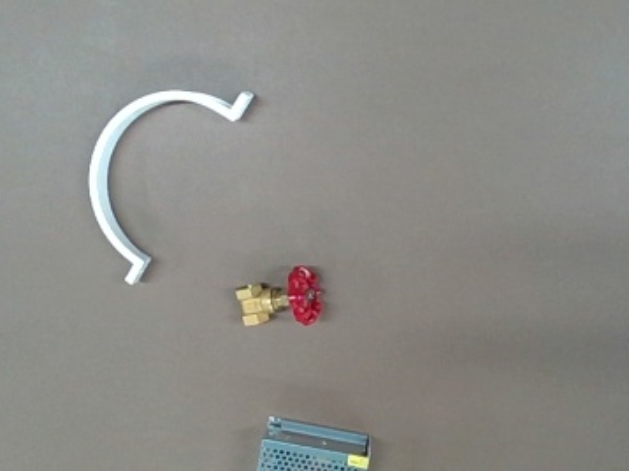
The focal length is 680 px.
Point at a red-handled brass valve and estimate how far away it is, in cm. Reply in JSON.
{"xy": [259, 299], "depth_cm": 60.8}
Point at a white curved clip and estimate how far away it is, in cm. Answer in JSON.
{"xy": [232, 111], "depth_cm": 57.8}
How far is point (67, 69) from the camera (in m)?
0.603
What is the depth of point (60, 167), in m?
0.620
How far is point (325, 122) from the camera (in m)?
0.598
